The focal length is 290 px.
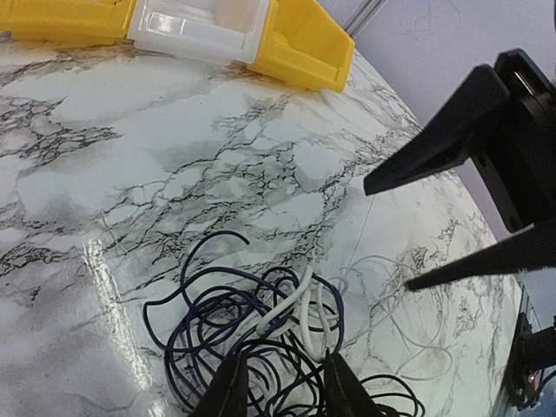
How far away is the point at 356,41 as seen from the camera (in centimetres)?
64.9

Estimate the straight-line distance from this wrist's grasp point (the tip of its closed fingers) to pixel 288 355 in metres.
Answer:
0.067

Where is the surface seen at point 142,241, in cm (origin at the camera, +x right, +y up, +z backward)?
(-7.6, -1.5, -14.6)

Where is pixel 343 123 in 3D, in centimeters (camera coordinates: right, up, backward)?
(7.2, 10.8, -33.6)

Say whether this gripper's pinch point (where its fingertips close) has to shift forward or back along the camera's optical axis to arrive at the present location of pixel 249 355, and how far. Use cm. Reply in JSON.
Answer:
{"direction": "forward", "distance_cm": 5.0}

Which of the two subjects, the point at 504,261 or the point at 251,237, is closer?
the point at 504,261

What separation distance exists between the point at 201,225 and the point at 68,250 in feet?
0.261

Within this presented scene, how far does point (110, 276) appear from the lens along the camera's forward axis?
12.7 cm

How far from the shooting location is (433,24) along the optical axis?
19.69 inches

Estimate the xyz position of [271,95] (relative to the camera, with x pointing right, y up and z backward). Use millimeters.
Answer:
(-12, 121, -285)

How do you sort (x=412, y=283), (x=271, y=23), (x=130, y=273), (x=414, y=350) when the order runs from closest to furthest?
(x=412, y=283) → (x=130, y=273) → (x=414, y=350) → (x=271, y=23)

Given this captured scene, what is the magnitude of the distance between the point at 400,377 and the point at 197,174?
208 mm

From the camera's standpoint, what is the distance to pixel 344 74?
31.2 cm

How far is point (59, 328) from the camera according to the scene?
101 millimetres

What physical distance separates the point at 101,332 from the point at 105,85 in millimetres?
177

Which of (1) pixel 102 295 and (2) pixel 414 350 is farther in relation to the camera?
(2) pixel 414 350

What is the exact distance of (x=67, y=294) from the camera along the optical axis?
0.363 feet

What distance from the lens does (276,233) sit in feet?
0.648

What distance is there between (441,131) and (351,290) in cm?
13.6

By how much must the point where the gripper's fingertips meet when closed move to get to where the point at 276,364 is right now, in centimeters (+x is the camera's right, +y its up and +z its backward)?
(-0.5, -3.0, -5.5)

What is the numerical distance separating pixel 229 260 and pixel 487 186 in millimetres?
156

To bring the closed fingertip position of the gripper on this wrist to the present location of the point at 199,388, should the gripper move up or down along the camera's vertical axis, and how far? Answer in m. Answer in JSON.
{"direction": "down", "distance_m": 0.032}

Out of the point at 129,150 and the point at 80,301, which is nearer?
the point at 80,301

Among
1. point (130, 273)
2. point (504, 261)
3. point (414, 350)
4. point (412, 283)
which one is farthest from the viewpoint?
point (414, 350)

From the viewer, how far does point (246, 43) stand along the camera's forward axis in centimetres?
23.9

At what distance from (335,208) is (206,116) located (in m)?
0.131

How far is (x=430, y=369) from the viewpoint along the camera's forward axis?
20.6cm
